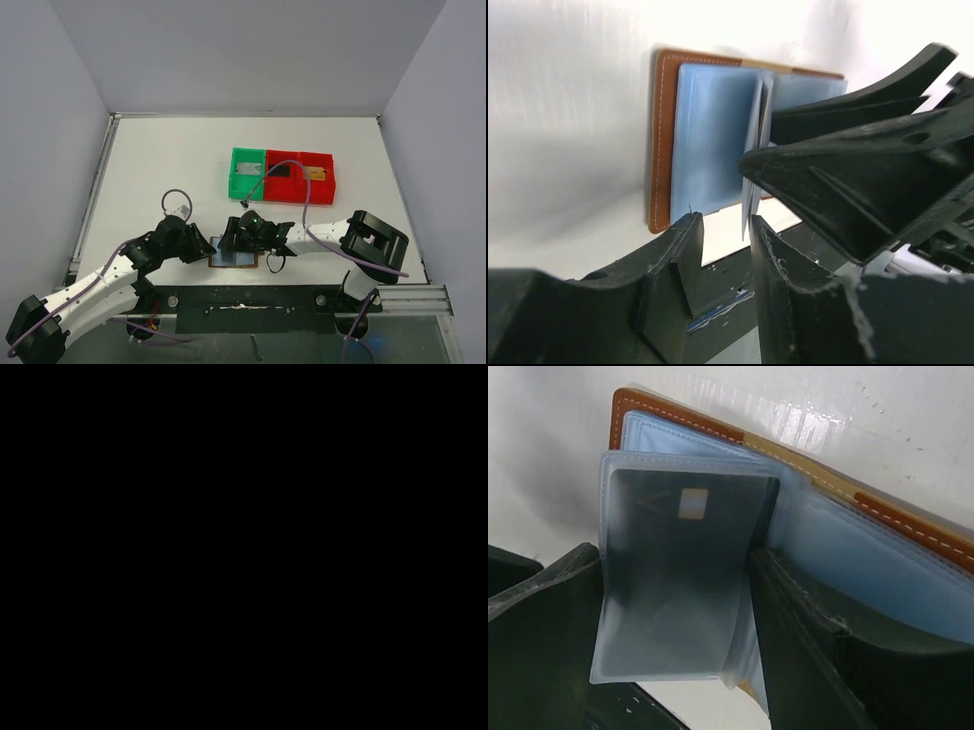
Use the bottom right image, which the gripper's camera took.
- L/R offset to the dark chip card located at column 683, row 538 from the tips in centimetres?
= 0.2 right
